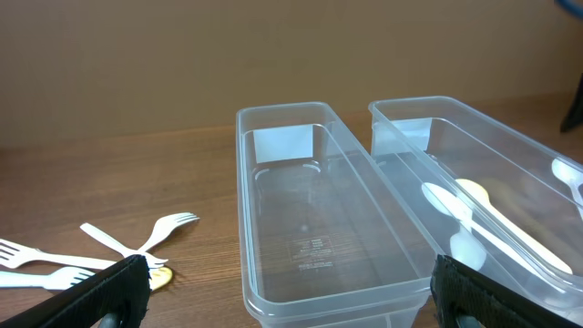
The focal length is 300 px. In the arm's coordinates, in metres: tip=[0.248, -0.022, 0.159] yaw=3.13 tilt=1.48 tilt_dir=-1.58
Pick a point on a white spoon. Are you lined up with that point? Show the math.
White spoon: pixel (566, 172)
Where the gripper would land if lowered straight down: below the image
Offset right in the image ≈ 0.265 m
Offset up in the image ≈ 0.175 m
Image right, in the arm's axes = (cos(yaw), sin(yaw)) = (cos(3.13), sin(3.13)) = (-1.000, 0.012)
Image up, in the arm's axes = (-sin(yaw), cos(yaw)) = (-0.012, -1.000)
Move = offset right * image right + offset up * image up = 0.265 * (-1.000, 0.012) + 0.175 * (-0.012, -1.000) = (-0.267, -0.172) m
Target = tip + move = (0.248, -0.022) + (-0.267, -0.172) = (-0.019, -0.194) m
Distance to move = sqrt((-0.267)^2 + (-0.172)^2) = 0.318 m
Lined up (within 0.02 m)? 0.318 >= 0.02, so no
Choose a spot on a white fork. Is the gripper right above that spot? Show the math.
White fork: pixel (67, 276)
Where the gripper would land if lowered straight down: below the image
Offset right in the image ≈ -0.226 m
Offset up in the image ≈ 0.124 m
Image right, in the arm's axes = (cos(yaw), sin(yaw)) = (cos(3.13), sin(3.13)) = (-1.000, 0.012)
Image up, in the arm's axes = (-sin(yaw), cos(yaw)) = (-0.012, -1.000)
Move = offset right * image right + offset up * image up = -0.226 * (-1.000, 0.012) + 0.124 * (-0.012, -1.000) = (0.225, -0.127) m
Target = tip + move = (0.248, -0.022) + (0.225, -0.127) = (0.473, -0.149) m
Distance to move = sqrt(0.225^2 + (-0.127)^2) = 0.258 m
Lined up (within 0.02 m)? 0.258 >= 0.02, so no
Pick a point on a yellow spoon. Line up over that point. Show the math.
Yellow spoon: pixel (160, 274)
Where the gripper would land if lowered straight down: below the image
Offset right in the image ≈ -0.134 m
Offset up in the image ≈ 0.127 m
Image right, in the arm's axes = (cos(yaw), sin(yaw)) = (cos(3.13), sin(3.13)) = (-1.000, 0.012)
Image up, in the arm's axes = (-sin(yaw), cos(yaw)) = (-0.012, -1.000)
Move = offset right * image right + offset up * image up = -0.134 * (-1.000, 0.012) + 0.127 * (-0.012, -1.000) = (0.132, -0.129) m
Target = tip + move = (0.248, -0.022) + (0.132, -0.129) = (0.380, -0.151) m
Distance to move = sqrt(0.132^2 + (-0.129)^2) = 0.185 m
Lined up to begin with (within 0.02 m)? 0.185 >= 0.02, so no
